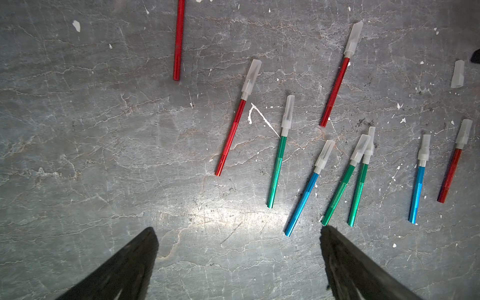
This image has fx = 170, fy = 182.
Q: What's the approach distance from the fingertips to the green knife at (288, 114) (centimeters)?
A: 14.9 cm
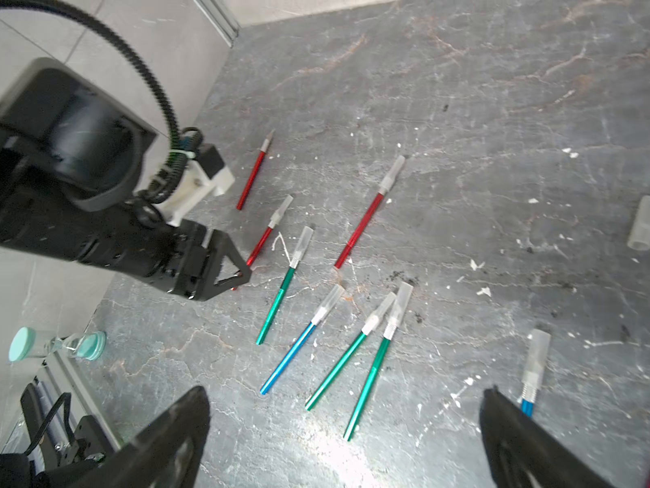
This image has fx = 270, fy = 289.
Q: What's the approach distance from the fingertips to the uncapped red knife (centimeters)?
A: 35.9 cm
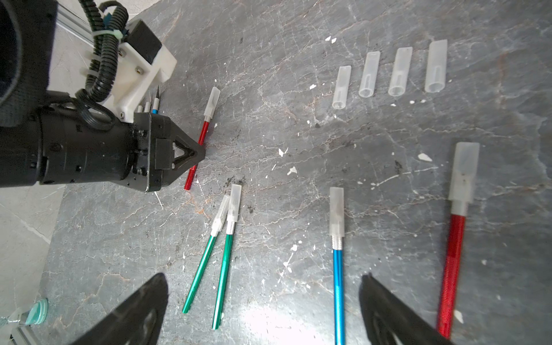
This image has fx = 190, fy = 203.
Q: What's the approach distance from the fingertips to the blue knife at (338, 268) (centimeters)?
A: 5.0 cm
